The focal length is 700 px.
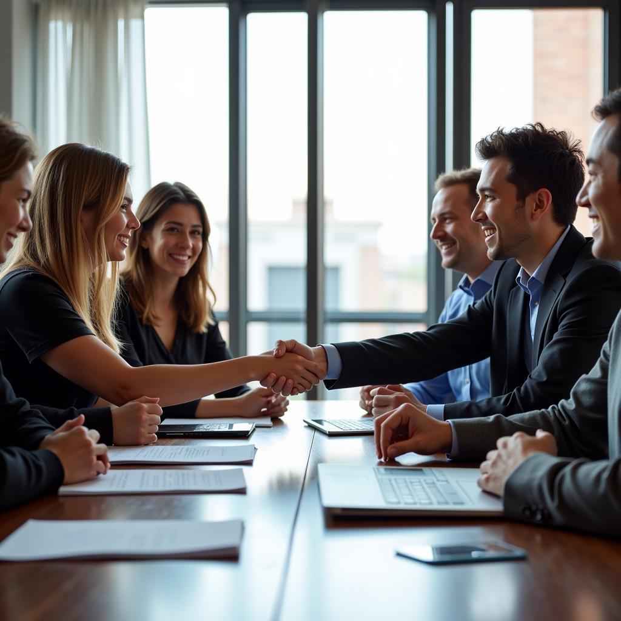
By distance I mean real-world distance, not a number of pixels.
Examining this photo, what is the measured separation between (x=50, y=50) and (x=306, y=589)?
13.6 feet

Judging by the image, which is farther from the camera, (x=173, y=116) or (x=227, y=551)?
(x=173, y=116)

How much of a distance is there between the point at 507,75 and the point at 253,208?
1.76 meters

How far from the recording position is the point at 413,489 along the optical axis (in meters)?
1.27

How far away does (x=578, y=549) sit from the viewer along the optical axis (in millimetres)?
1000

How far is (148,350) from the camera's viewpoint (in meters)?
2.68

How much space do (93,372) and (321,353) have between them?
780 millimetres

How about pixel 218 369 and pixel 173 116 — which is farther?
pixel 173 116

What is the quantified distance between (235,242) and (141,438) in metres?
2.73

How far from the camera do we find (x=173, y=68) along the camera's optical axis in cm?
437

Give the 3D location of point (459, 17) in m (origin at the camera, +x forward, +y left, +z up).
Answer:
(4.18, -0.89, 1.75)

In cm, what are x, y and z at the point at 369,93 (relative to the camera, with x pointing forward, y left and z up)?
(436, -37, 136)

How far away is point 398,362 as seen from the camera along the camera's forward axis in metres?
2.34

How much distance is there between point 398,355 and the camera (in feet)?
7.70

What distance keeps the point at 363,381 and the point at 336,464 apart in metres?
0.85

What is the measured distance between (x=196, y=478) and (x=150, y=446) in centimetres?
38

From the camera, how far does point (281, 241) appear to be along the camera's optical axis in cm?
441

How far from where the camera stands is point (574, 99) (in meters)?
4.32

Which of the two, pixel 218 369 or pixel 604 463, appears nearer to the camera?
pixel 604 463

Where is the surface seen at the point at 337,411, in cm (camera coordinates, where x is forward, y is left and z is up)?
(241, -9, -35)

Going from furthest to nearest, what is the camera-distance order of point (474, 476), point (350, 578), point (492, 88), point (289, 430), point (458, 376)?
point (492, 88), point (458, 376), point (289, 430), point (474, 476), point (350, 578)

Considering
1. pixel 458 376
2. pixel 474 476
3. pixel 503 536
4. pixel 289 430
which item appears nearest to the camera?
pixel 503 536

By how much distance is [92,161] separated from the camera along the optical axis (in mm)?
2098
